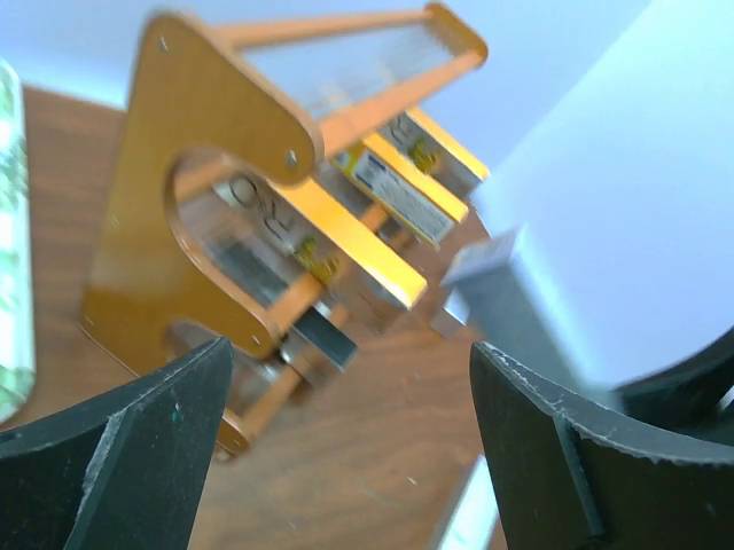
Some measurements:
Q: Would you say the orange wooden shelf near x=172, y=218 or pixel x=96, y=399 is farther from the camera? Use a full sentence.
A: Looking at the orange wooden shelf near x=172, y=218 and pixel x=96, y=399, the one further back is the orange wooden shelf near x=172, y=218.
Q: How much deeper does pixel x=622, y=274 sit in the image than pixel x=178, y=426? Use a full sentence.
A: Behind pixel x=178, y=426, at a greater camera distance, sits pixel x=622, y=274, by 699 mm.
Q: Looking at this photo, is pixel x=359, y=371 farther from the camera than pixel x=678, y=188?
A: nope
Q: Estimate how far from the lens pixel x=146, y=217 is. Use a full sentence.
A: Looking through the camera, pixel x=146, y=217 is about 287 mm away.
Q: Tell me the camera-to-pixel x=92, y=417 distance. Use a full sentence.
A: Seen from the camera, pixel x=92, y=417 lies at a depth of 82 mm.
